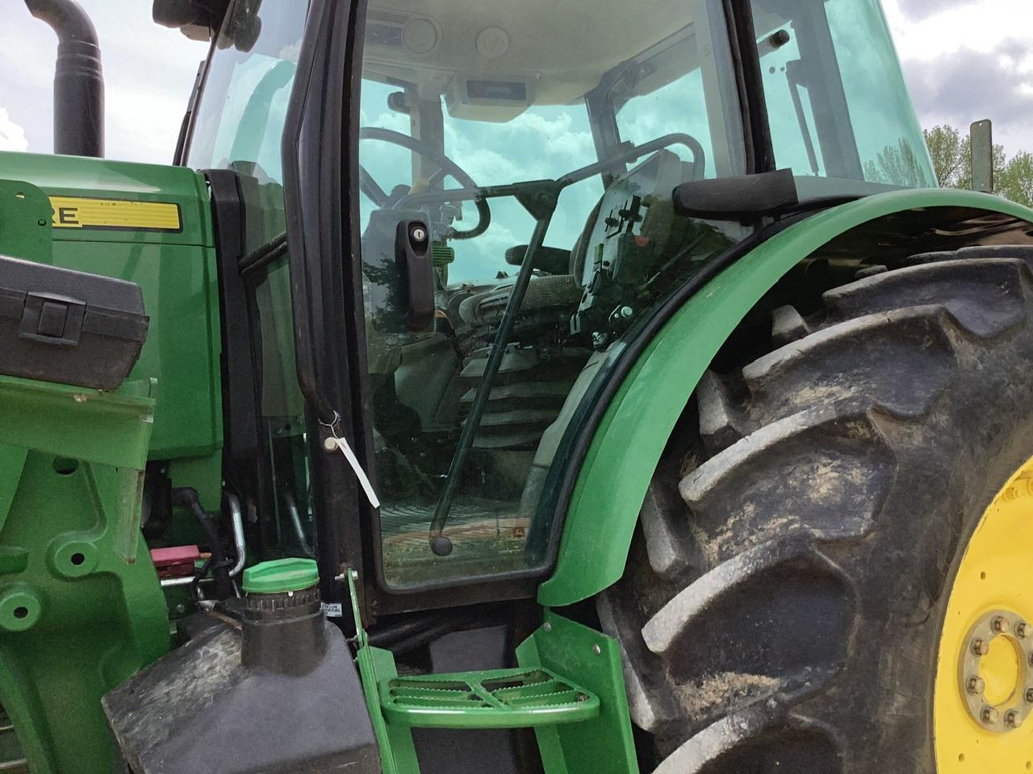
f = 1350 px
Prompt: Would a 0.04 meters slot accommodate the toolbox latch widthwise? Reply YES or NO.
Response: NO

Prompt: Which object, the green fuel cap or the metal step at (487, 701), has the longer longest side?
Response: metal step

Prompt: Tell me which of the metal step at (487, 701) and the toolbox latch sits nearer to the lens.
Response: toolbox latch

Prompt: camera to the green fuel cap distance pls
Give it in m. Leave out the unit.
Response: 1.95

